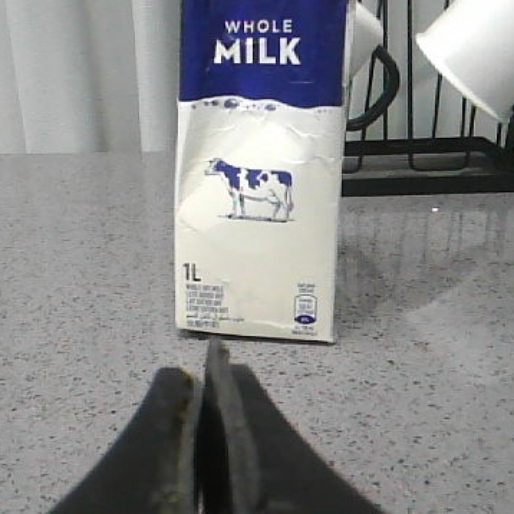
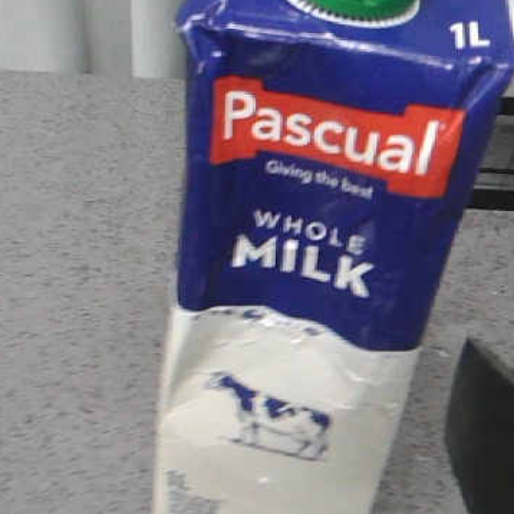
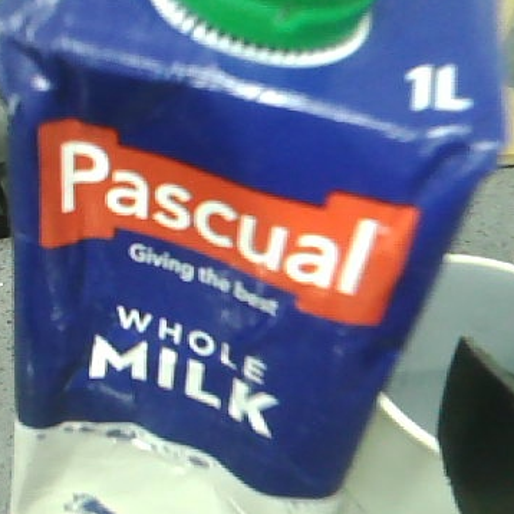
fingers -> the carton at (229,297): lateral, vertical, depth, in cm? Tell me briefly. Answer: Roughly 0.5 centimetres right, 3.0 centimetres up and 0.3 centimetres back.
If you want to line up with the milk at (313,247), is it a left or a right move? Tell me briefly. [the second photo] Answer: Should be right.
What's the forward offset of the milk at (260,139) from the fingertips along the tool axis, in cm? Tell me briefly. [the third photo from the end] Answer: The milk at (260,139): 19.8 centimetres.
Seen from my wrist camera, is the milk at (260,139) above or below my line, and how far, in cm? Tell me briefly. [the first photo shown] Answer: 1.3 centimetres up relative to the gripper axis.
